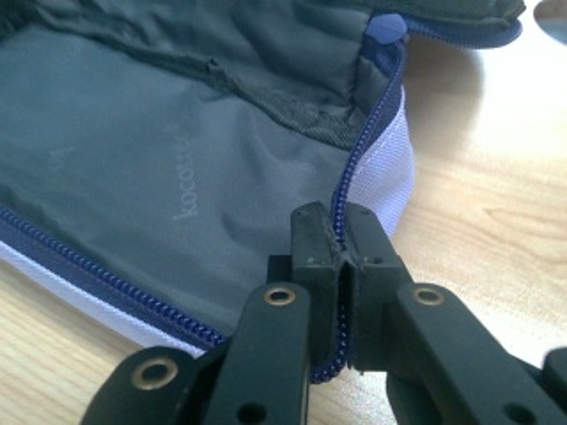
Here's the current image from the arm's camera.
- For this image, determine the depth of the case at pixel (142,151). In inches, please. Roughly is fine. Digits only.
= 6
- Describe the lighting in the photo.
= Bright, with glare at the right
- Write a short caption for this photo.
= Gripper holding an open pouch's zipper edge
- How far into the scene is the surface at (194,92), counting from the camera (inches)? Roughly is fine. Digits only.
= 7
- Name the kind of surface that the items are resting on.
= Light wood-grain tabletop
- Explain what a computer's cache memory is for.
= It keeps frequently used data close to the processor so it can be accessed faster.
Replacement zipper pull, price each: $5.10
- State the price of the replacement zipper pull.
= $5.10
